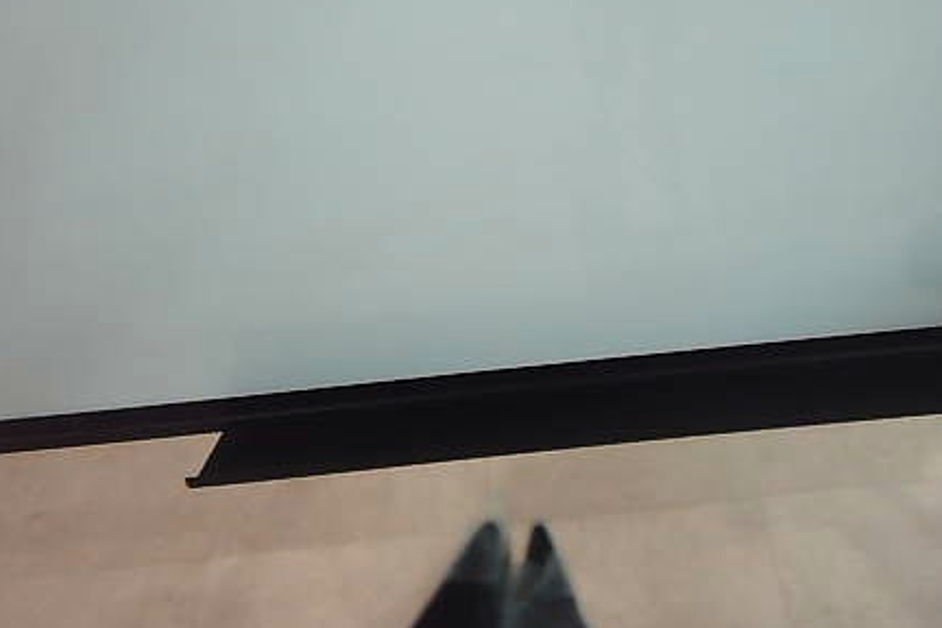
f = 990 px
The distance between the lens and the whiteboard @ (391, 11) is 41 cm.
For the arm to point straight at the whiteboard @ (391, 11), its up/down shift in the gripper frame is 6 cm down.
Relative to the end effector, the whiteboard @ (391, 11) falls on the left.
